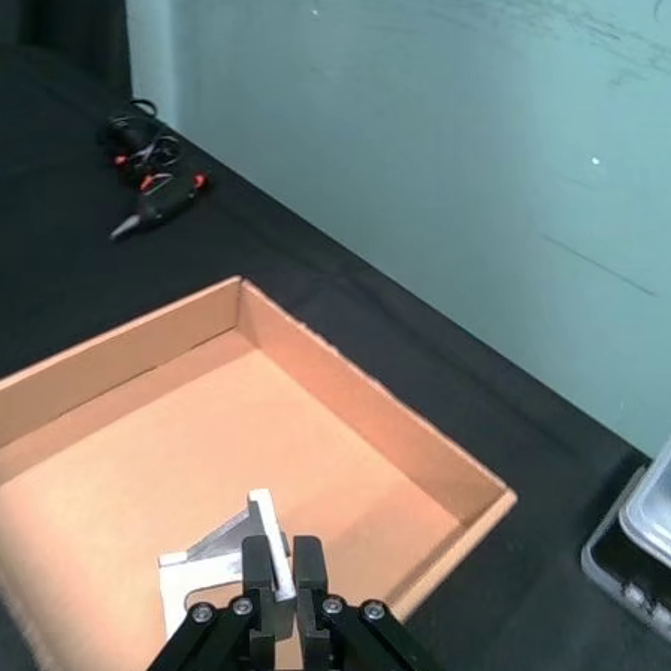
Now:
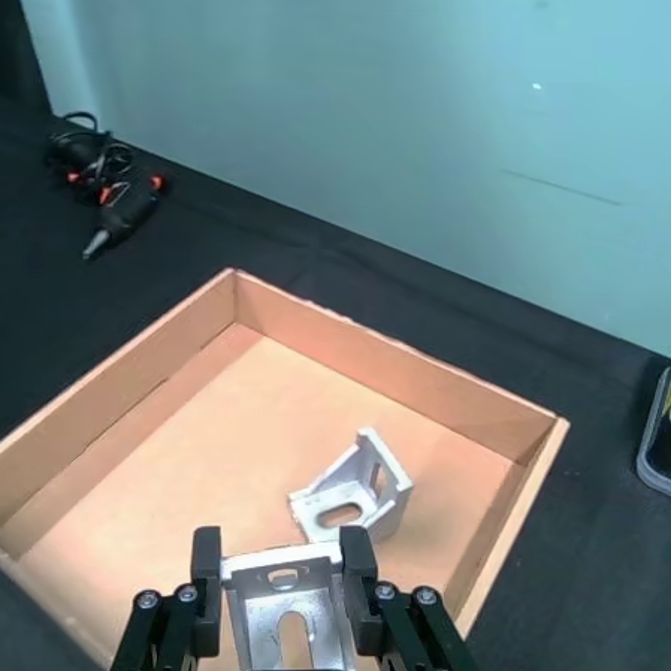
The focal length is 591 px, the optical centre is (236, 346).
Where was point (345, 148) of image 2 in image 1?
[400, 184]
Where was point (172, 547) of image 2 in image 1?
[109, 524]
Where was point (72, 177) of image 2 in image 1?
[119, 159]
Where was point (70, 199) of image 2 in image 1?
[115, 180]
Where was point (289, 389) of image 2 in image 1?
[264, 404]
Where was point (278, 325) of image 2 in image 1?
[271, 341]
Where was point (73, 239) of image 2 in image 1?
[106, 218]
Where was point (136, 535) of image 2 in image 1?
[82, 506]
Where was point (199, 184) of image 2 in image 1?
[239, 190]
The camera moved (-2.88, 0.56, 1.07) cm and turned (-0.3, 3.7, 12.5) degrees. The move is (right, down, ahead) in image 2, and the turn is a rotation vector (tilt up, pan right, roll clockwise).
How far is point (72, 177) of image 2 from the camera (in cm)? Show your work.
Match in image 1: (119, 159)
Lens distortion: small
Corrected for the turn = (119, 159) rotated by (0.3, -3.7, -12.5) degrees = (40, 187)
Parallax in x = 40 - 72 = -32 px
Pixels from centre = 40 - 236 = -196 px
Depth = (focal length * move right - pixels from centre * move ahead) / parallax = (591 * (-2.88) - (-196) * 1.07) / (-32) = (-1702.08 - (-209.72)) / (-32) = -1492.36 / (-32) = 46.6 cm
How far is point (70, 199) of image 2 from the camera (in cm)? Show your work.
Match in image 1: (115, 180)
Lens distortion: small
Corrected for the turn = (115, 180) rotated by (0.3, -3.7, -12.5) degrees = (40, 209)
Parallax in x = 40 - 70 = -30 px
Pixels from centre = 40 - 236 = -196 px
Depth = (focal length * move right - pixels from centre * move ahead) / parallax = (591 * (-2.88) - (-196) * 1.07) / (-30) = (-1702.08 - (-209.72)) / (-30) = -1492.36 / (-30) = 49.7 cm
